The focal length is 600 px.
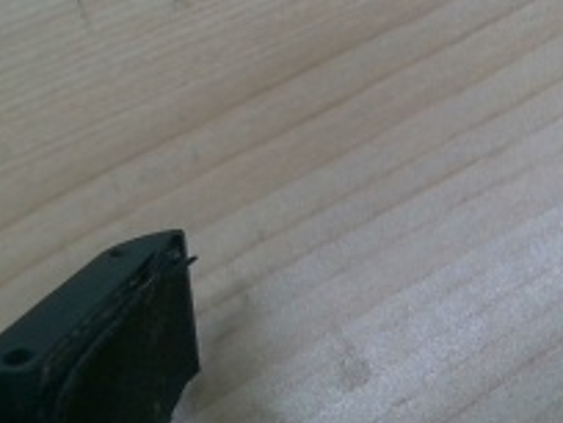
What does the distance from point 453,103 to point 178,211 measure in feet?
0.19

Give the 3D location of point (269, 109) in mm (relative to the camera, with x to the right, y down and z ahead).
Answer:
(-2, -21, 127)

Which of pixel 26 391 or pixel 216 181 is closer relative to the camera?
pixel 26 391

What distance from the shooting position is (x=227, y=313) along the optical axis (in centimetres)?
11.0

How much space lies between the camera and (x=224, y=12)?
14.1 cm

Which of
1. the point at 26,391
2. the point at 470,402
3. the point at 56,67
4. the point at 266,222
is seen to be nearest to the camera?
the point at 26,391

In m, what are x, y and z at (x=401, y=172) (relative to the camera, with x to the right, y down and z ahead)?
(0.023, -0.007, 0.114)

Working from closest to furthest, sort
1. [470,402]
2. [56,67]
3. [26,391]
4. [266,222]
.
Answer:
[26,391] → [470,402] → [266,222] → [56,67]

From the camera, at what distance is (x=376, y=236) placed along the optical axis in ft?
0.36

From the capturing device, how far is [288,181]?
11.9cm

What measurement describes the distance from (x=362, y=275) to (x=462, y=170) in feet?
0.09

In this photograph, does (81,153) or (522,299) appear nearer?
(522,299)

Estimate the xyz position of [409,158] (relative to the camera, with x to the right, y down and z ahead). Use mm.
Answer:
(25, -10, 115)

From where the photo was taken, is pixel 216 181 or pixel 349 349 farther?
pixel 216 181

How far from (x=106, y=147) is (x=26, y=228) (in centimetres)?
2.2

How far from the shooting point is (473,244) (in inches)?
4.11

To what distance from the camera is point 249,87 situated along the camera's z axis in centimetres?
13.0

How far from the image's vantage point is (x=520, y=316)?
0.318 ft

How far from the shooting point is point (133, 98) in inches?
5.33

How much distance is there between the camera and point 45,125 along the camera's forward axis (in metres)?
0.14

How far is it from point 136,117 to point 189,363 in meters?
0.06

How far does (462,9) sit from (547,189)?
0.05 metres

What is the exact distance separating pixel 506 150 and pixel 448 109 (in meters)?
0.01
